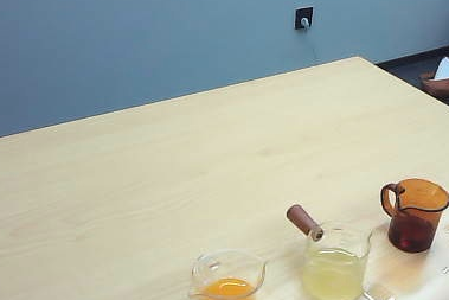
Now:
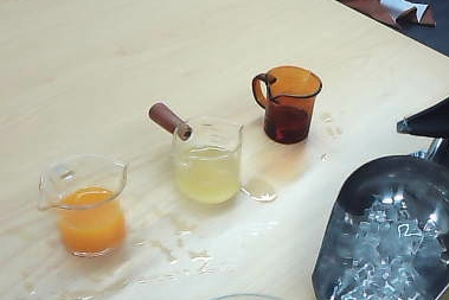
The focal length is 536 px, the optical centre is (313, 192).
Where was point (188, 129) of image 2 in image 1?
[321, 232]
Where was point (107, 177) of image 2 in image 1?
[247, 270]
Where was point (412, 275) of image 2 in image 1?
out of view
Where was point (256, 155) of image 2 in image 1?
[379, 261]
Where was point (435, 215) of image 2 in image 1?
out of view
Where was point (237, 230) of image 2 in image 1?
out of view
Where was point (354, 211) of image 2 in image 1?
out of view
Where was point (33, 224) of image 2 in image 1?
out of view
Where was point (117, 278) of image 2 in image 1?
out of view
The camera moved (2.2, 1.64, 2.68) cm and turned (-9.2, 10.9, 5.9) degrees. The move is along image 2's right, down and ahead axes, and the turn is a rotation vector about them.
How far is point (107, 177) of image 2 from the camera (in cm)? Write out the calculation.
Match in image 1: (247, 270)
Lens distortion: small
With the camera's turn undone = (247, 270) rotated by (9.2, -10.9, -5.9) degrees = (145, 197)
Parallax in x = 145 - 107 = 38 px
Pixels from centre = 145 - 313 = -168 px
Depth = (focal length * move right - pixels from centre * move ahead) / parallax = (536 * 2.2 - (-168) * 2.68) / 38 = (1179.2 - (-450.24)) / 38 = 1629.44 / 38 = 42.9 cm
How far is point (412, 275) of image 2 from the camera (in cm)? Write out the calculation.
Match in image 1: out of view, so can't triangulate
Depth by eye: about 43.8 cm
